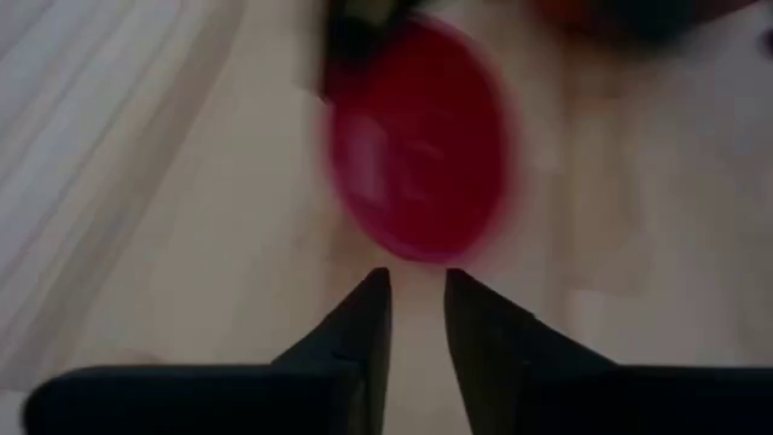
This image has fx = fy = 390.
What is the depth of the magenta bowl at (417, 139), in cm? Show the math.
Physical span ~ 8.8 cm
Edge pixels: (366, 64), (485, 239)
Apparent span = sqrt((485 - 366)**2 + (239 - 64)**2) = 212 px
Depth = focal length * physical span / apparent span = 390 * 8.8 / 212 = 16.2 cm
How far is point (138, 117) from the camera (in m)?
0.255
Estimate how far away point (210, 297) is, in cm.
20.7
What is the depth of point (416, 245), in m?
0.158
